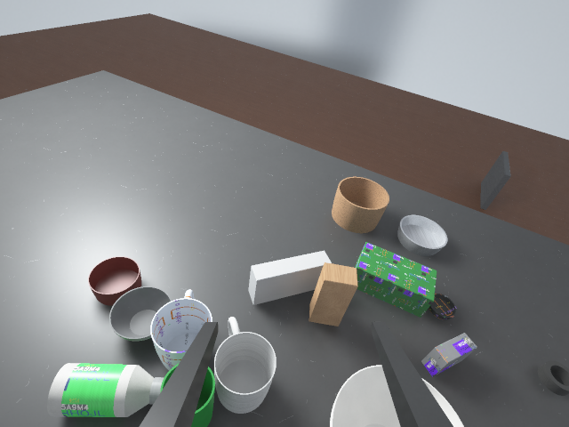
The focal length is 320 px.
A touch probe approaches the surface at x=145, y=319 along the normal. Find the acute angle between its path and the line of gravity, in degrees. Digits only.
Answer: 0
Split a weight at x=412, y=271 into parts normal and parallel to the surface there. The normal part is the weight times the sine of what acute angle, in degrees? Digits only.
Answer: 90
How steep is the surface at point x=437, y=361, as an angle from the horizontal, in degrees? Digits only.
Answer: 90
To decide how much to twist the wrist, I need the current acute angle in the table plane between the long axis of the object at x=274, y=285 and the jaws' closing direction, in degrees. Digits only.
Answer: 22
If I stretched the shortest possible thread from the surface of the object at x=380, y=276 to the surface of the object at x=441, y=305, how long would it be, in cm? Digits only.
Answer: 0.7
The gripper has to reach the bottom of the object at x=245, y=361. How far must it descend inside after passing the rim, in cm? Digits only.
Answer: 7.7
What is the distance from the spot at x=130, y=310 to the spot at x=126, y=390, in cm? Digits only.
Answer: 14.3
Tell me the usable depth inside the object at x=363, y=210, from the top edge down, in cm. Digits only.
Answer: 7.0
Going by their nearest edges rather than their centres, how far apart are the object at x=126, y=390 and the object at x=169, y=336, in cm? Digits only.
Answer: 1.2
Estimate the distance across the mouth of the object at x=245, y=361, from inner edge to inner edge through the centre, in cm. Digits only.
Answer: 7.4
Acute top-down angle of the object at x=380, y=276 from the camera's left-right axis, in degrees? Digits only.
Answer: 25
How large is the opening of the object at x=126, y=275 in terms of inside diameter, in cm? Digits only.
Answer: 7.2
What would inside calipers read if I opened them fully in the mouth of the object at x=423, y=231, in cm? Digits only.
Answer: 9.7
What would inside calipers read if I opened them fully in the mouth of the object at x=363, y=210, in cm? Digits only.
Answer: 10.8
